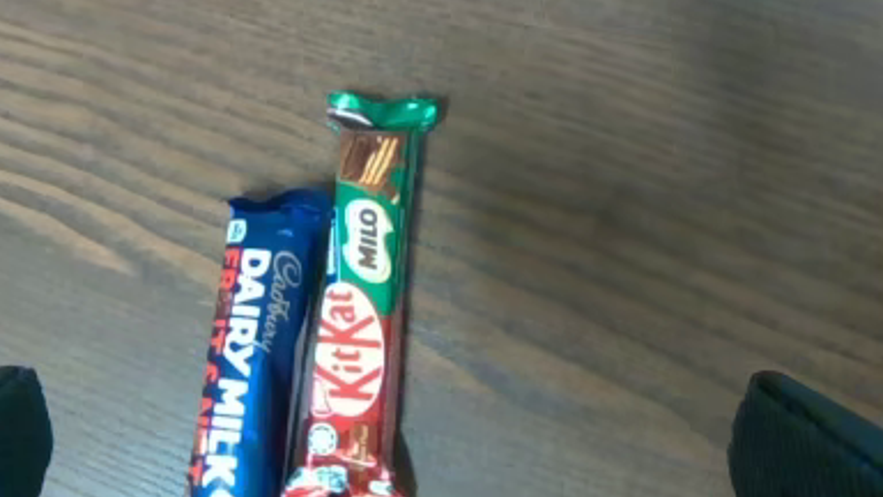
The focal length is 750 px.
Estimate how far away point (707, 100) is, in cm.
27.4
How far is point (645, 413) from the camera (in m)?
0.241
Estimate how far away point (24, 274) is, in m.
0.274
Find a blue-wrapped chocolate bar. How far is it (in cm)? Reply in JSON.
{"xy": [277, 226], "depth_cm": 25.1}
